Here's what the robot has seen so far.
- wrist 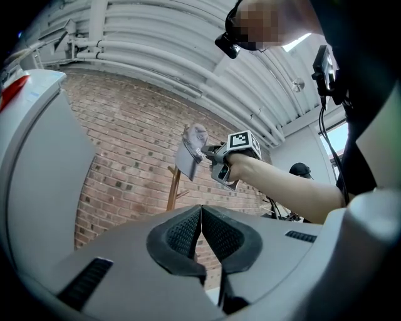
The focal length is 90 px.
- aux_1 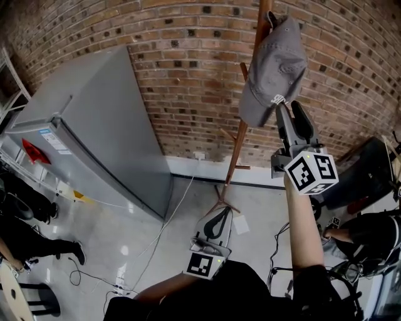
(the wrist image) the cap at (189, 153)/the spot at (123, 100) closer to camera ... The cap at (189, 153)
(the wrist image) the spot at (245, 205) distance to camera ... 1.031 metres
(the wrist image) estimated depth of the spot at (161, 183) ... 0.679 metres
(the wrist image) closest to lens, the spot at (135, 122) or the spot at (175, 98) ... The spot at (135, 122)
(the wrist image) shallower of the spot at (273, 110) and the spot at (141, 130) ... The spot at (141, 130)
